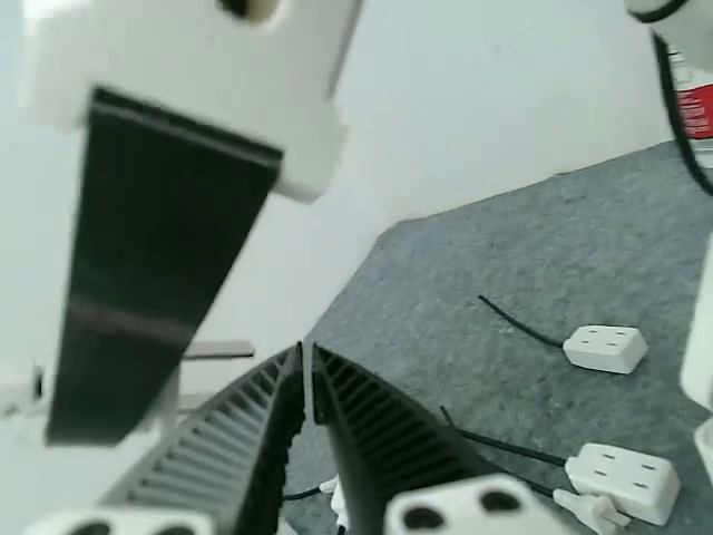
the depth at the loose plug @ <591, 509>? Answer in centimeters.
Approximately 27.7cm.
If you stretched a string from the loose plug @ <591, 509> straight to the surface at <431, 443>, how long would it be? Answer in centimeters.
approx 24.4cm
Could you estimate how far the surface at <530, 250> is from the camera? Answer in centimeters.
56.2cm from the camera.
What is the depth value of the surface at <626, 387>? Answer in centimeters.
Maybe 34.7cm.
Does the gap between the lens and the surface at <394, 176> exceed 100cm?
no
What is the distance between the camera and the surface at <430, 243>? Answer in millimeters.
The camera is 726mm from the surface at <430, 243>.
